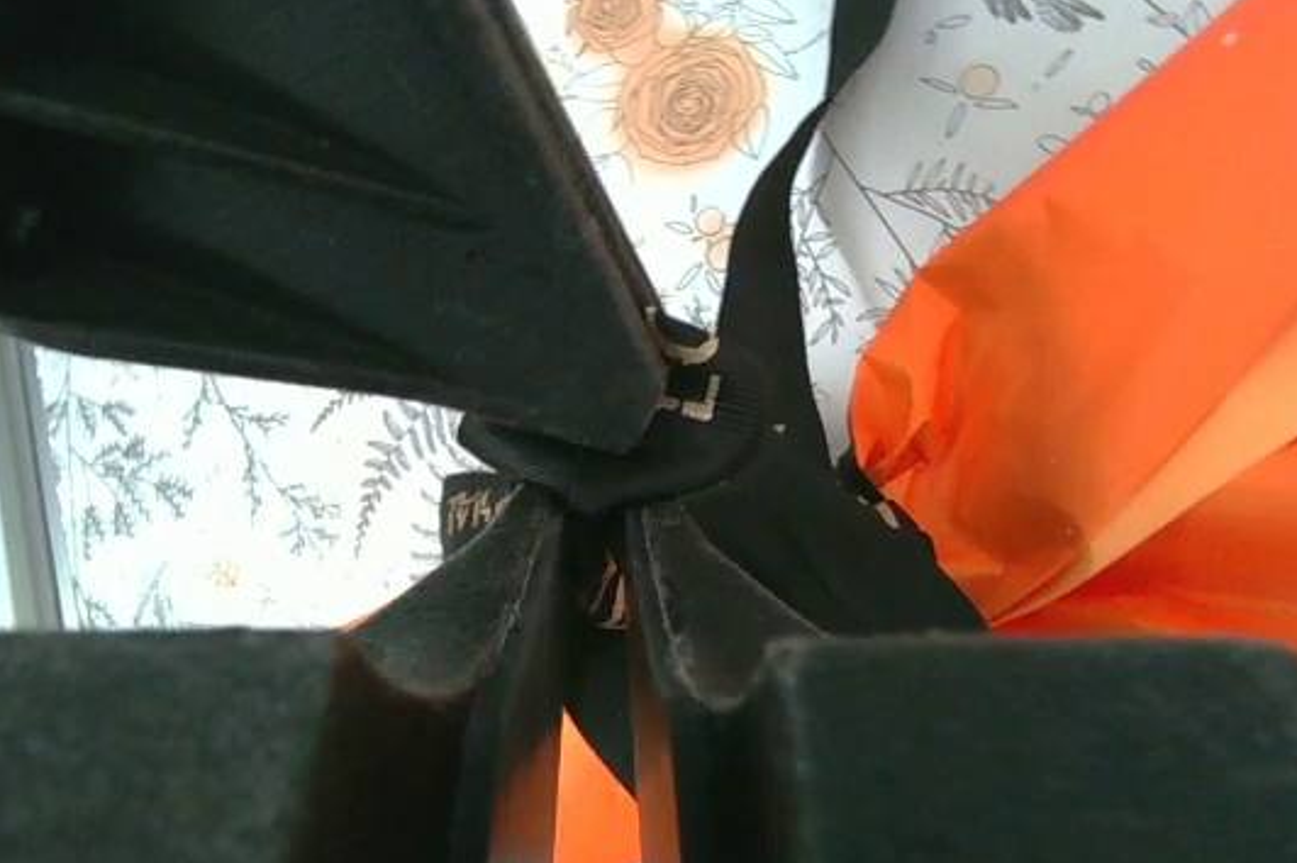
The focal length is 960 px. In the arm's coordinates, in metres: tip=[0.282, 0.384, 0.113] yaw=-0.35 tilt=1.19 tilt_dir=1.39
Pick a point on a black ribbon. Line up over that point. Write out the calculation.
Black ribbon: at (735, 449)
Going straight down, the gripper lands at: (596, 485)
Offset right in the picture ≈ 0.025 m
Offset up in the picture ≈ 0.001 m
Picture right, in the arm's axes = (cos(yaw), sin(yaw)) = (cos(-0.35), sin(-0.35)) = (0.939, -0.343)
Picture up, in the arm's axes = (-sin(yaw), cos(yaw)) = (0.343, 0.939)
Move = offset right · picture right + offset up · picture up = 0.025 · (0.939, -0.343) + 0.001 · (0.343, 0.939) = (0.024, -0.008) m
Goal = tip + move = (0.282, 0.384) + (0.024, -0.008) = (0.306, 0.376) m
Distance to move = √(0.024² + (-0.008)²) = 0.025 m
Lined up already (within 0.02 m)? 0.025 ≥ 0.02, so no
